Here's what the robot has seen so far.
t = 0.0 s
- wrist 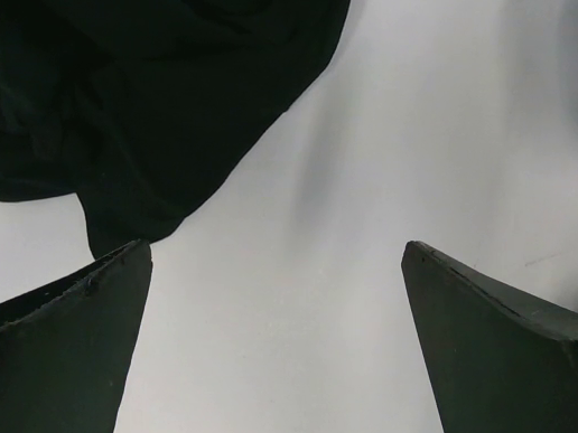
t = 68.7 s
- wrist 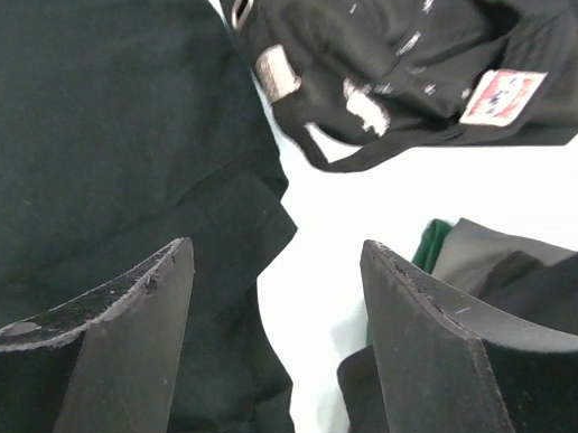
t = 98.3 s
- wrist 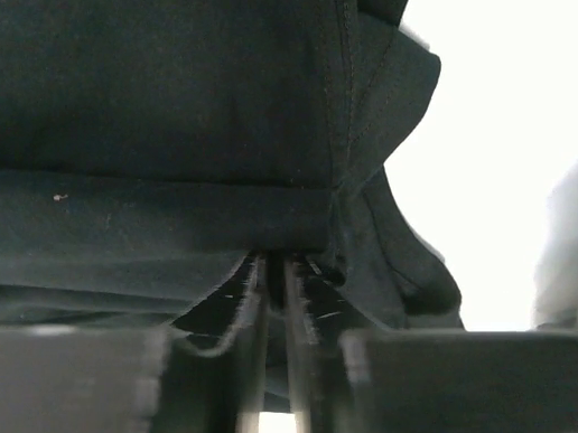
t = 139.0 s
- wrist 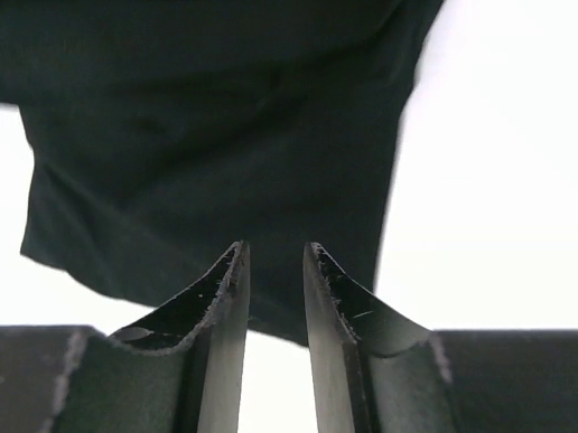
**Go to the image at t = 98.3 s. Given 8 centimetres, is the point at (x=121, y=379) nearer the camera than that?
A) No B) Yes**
B

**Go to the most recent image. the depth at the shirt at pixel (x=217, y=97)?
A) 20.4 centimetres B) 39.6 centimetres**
A

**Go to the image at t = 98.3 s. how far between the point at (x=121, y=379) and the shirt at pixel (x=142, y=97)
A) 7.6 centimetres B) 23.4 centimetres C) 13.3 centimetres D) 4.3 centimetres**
C

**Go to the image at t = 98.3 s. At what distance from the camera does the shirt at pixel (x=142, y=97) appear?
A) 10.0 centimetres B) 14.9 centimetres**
B

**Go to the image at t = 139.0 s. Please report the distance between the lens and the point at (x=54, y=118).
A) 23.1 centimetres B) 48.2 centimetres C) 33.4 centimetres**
A

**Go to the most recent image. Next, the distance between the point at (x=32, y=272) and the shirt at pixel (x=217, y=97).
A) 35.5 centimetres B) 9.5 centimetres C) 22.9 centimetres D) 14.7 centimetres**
C

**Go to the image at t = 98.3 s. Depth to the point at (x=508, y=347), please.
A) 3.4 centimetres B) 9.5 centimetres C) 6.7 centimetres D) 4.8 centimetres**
A

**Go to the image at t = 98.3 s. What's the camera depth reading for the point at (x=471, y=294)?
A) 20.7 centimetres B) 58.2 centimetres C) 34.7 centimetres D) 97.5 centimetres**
A

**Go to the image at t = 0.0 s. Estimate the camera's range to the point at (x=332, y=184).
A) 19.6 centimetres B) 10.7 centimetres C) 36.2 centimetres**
C

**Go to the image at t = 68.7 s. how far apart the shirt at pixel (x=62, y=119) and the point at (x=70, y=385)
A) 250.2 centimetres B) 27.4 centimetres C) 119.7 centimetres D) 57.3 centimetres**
B

